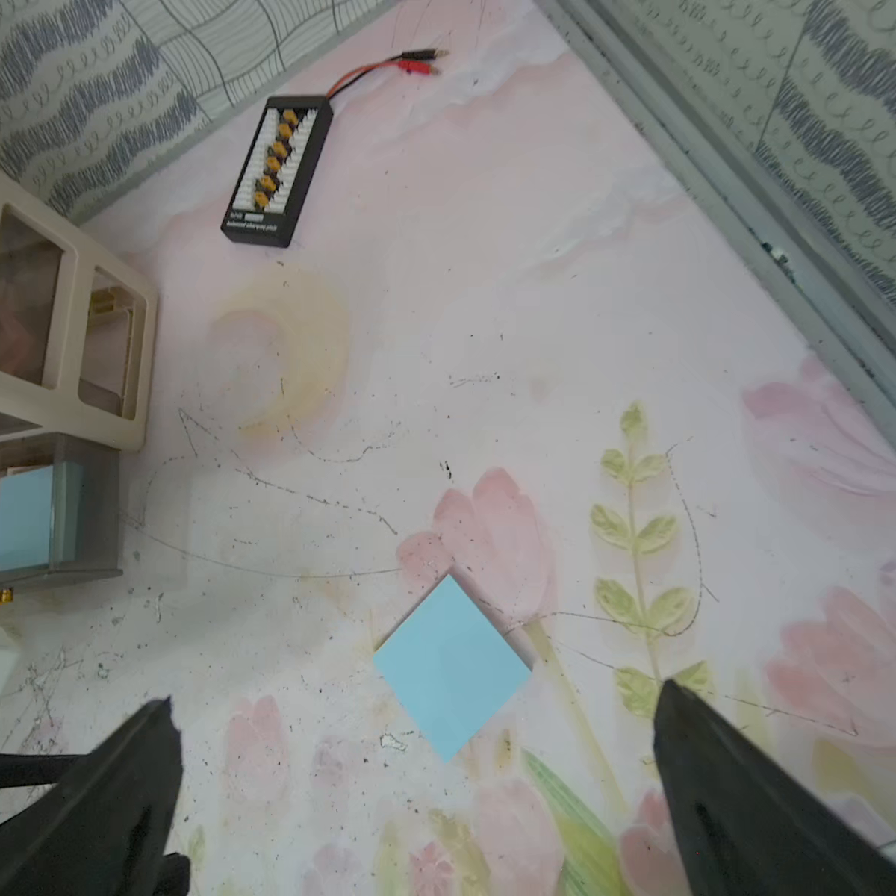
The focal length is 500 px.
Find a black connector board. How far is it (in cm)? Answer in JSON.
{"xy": [288, 141], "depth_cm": 47.5}
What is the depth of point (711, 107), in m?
0.432
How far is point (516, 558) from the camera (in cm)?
34.2
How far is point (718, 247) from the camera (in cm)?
35.5
